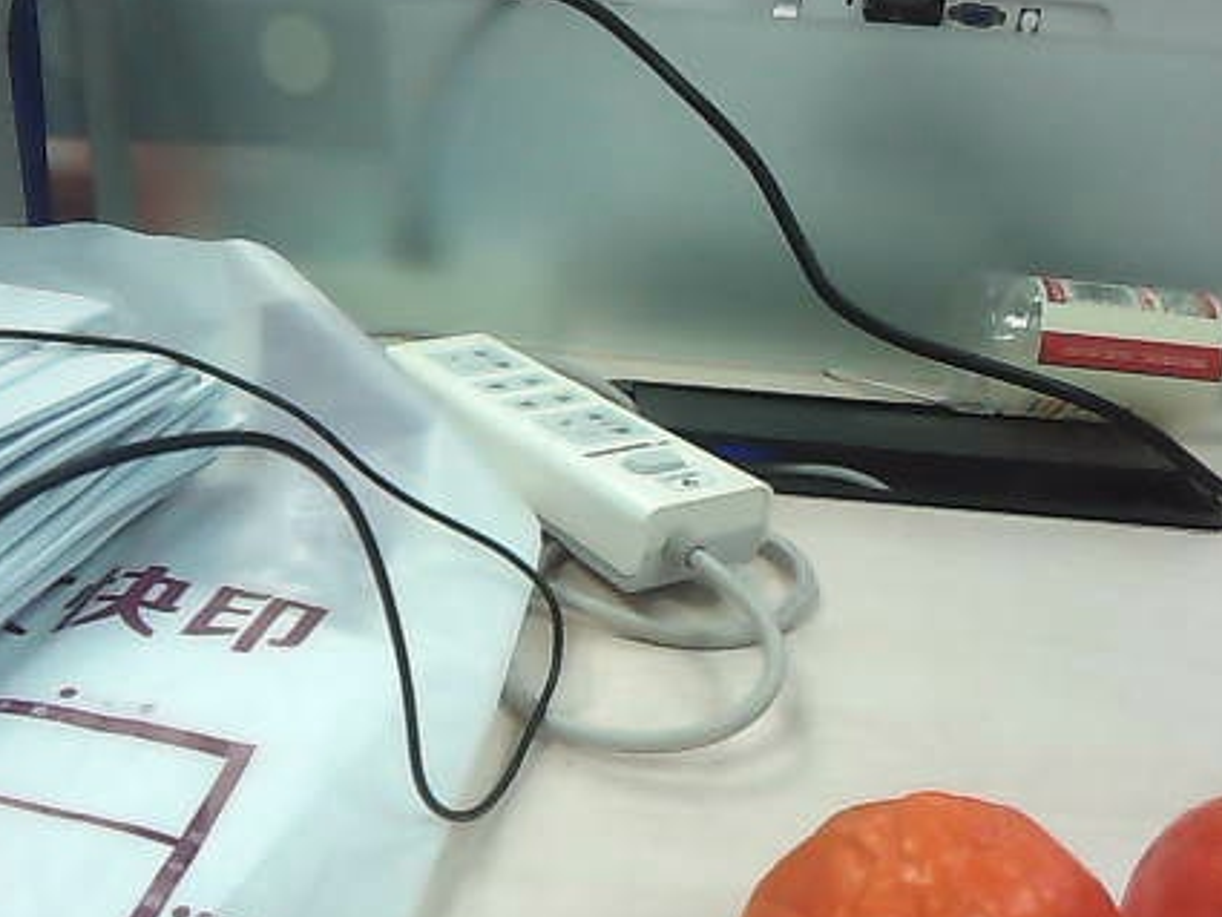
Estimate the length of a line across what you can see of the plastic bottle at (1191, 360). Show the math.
Physical size: about 6.1 cm
Edges: (1185, 425), (1199, 291)
Size in the image = sqrt((1199 - 1185)^2 + (425 - 291)^2) = 135 px
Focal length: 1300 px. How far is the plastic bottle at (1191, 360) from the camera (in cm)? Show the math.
Distance = focal length * physical size / size in the image = 1300 * 6.1 / 135 = 58.7 cm
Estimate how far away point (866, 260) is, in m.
0.64
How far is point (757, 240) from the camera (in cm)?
64.1
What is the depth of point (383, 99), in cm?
61.8
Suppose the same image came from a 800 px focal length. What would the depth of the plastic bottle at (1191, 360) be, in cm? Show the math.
Distance = focal length * physical size / size in the image = 800 * 6.1 / 135 = 36.1 cm
